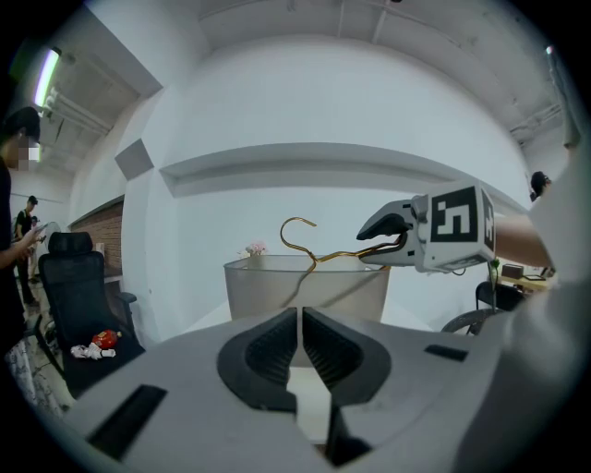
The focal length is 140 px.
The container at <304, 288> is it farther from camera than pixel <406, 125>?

no

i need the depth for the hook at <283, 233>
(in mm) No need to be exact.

703

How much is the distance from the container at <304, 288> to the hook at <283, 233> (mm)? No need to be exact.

488

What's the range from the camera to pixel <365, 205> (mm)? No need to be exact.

681

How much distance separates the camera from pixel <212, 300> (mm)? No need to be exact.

731

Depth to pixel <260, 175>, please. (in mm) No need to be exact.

711

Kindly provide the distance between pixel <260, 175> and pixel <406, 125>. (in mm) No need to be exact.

869

